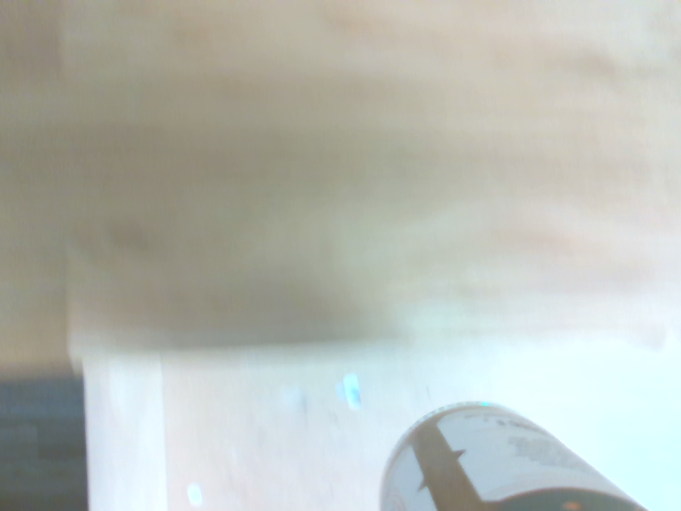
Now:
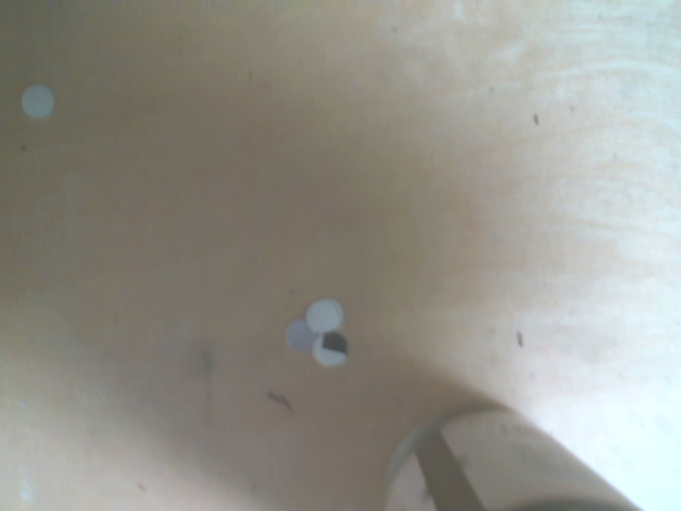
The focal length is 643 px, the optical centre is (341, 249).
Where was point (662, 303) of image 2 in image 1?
[486, 347]
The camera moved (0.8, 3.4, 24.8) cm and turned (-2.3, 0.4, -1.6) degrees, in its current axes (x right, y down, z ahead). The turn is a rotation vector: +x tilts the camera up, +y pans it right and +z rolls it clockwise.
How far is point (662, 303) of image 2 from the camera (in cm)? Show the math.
In image 1: (486, 347)
Lens distortion: small
With the camera's turn undone = (486, 347) rotated by (2.3, -0.4, 1.6) degrees = (478, 325)
Shift in x = 478 - 662 = -184 px
Pixels from centre = 478 - 341 = 137 px
Depth = (focal length * move right - pixels from centre * move ahead) / shift = (643 * 0.8 - 137 * 24.8) / (-184) = (514.4 - 3397.6) / (-184) = -2883.2 / (-184) = 15.7 cm
